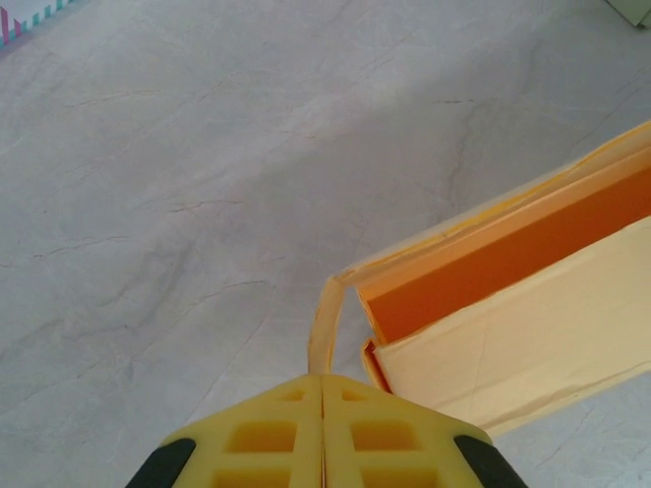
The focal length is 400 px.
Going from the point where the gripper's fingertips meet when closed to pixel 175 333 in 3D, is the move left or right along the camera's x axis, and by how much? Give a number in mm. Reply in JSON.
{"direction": "left", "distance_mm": 88}

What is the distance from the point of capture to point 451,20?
0.27 meters

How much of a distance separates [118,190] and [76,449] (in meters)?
0.16

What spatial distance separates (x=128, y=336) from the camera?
24.6cm

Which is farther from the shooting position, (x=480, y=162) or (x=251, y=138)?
(x=251, y=138)

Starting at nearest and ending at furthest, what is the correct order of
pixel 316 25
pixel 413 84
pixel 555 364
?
pixel 555 364
pixel 413 84
pixel 316 25

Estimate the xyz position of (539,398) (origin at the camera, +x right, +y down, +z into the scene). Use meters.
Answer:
(0.064, 0.044, 0.114)

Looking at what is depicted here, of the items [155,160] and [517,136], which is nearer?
[517,136]

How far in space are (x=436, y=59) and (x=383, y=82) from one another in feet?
0.12

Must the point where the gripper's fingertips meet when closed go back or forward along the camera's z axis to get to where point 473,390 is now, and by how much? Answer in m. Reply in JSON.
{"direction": "forward", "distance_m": 0.024}

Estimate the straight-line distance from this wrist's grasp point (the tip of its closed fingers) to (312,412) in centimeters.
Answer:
2.2

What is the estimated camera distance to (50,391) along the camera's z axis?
24.5 cm

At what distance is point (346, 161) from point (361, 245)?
0.06 metres

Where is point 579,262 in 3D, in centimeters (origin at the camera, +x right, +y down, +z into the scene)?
(7.7, 0.5, 11.7)

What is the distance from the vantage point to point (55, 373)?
9.74 inches

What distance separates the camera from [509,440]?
19.9 cm

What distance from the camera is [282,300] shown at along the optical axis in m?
0.24

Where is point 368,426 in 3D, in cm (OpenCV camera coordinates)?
(0.9, 3.2, 7.1)

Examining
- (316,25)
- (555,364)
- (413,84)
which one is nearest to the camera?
(555,364)

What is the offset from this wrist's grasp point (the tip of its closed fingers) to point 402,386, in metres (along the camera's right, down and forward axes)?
(0.024, 0.007, 0.026)

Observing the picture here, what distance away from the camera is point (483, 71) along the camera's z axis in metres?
0.25

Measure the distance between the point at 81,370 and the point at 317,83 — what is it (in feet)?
0.78

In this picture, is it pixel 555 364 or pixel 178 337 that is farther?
pixel 178 337

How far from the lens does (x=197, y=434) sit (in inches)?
2.55

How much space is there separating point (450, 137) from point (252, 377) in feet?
0.61

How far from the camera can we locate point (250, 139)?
26.7 centimetres

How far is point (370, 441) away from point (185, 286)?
0.654 feet
